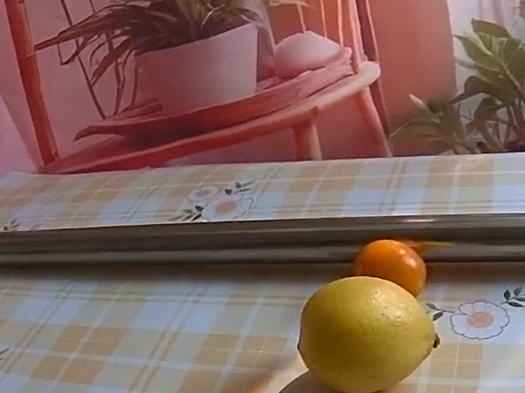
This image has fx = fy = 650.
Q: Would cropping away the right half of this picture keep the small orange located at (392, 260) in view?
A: No.
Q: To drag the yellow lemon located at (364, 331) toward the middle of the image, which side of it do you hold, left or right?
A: Left.
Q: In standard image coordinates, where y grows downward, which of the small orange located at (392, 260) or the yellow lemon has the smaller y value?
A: The small orange.
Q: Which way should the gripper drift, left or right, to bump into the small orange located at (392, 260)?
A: Right.
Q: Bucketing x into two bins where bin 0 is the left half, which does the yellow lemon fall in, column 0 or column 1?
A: Column 1.
